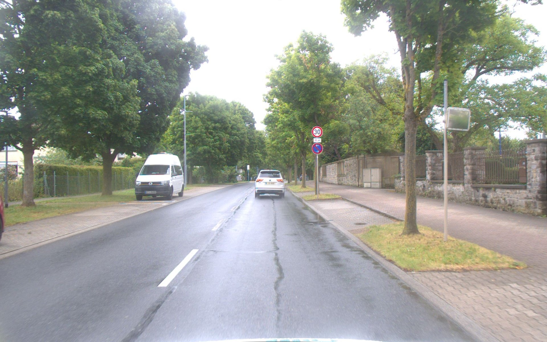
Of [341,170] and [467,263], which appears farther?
[341,170]

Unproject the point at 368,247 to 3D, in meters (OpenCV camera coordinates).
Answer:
(1.83, 1.52, 9.31)

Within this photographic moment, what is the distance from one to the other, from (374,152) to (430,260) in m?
28.5

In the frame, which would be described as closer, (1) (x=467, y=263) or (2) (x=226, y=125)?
(1) (x=467, y=263)

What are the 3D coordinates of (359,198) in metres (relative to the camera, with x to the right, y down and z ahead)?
(3.86, 1.35, 21.77)

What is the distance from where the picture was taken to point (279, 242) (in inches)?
396

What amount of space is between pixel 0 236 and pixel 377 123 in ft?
97.9

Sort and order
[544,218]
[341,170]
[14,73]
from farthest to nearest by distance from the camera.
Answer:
[341,170] → [14,73] → [544,218]

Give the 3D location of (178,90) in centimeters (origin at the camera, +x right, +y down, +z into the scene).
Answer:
(-611, -456, 2821)

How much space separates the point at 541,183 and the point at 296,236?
7.05 metres

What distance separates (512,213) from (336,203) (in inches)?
336

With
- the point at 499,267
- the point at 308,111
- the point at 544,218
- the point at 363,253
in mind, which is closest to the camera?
the point at 499,267

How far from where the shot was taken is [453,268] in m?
6.98

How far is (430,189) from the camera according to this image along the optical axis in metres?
21.2

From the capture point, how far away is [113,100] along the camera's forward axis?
1776 centimetres

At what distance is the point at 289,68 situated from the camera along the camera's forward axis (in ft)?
78.8

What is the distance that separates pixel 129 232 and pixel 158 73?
15.3 metres

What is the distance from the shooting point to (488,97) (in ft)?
82.0

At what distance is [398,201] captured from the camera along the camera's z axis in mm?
18823

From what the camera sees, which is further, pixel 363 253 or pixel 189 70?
pixel 189 70

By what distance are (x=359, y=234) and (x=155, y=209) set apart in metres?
10.2

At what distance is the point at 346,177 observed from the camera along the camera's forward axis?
144 ft

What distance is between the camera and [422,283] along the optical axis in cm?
625
